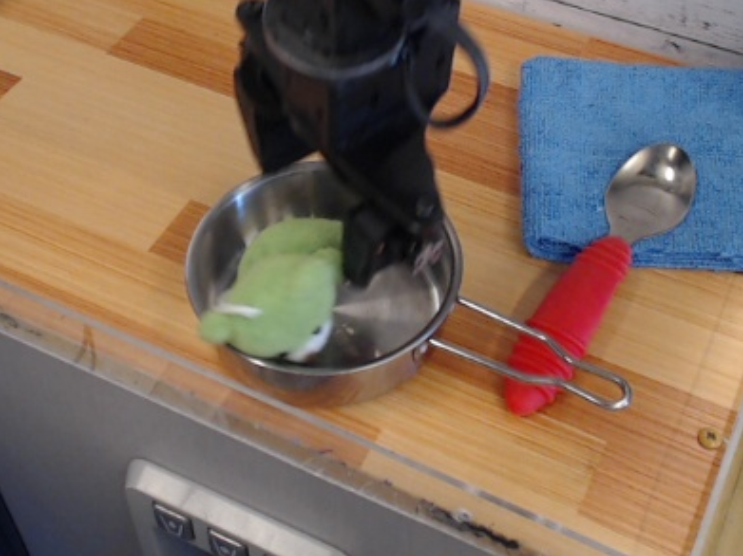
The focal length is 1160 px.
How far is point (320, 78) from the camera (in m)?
0.311
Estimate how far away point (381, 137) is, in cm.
35.1
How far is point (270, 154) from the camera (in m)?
0.417
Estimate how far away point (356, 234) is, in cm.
35.5
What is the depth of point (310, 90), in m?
0.333
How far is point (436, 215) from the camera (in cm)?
33.8
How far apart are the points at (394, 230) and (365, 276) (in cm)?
3.1
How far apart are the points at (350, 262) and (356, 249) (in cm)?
1.7
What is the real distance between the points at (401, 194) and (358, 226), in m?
0.020
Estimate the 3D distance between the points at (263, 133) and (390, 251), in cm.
7.0
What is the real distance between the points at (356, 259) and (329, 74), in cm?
8.1
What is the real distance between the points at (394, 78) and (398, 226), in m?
0.046
